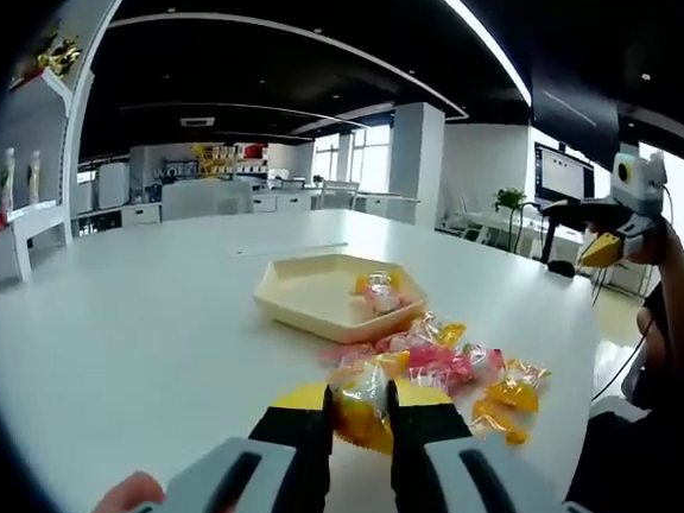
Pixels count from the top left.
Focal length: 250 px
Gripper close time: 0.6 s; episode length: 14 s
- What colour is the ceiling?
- The ceiling is black.
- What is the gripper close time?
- The gripper close time is 0.6 s.
- How far away does the point at x=424, y=217 sit from the point where this was shot?
- Its depth is about 408.3 centimetres.
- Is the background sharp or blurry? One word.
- Blurry
- The cream hexagonal bowl at x=311, y=292 and the round white table at x=151, y=325: which one is nearer to the camera?
- The round white table is closest.
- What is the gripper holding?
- It is holding a small item in a clear and yellow wrapper.
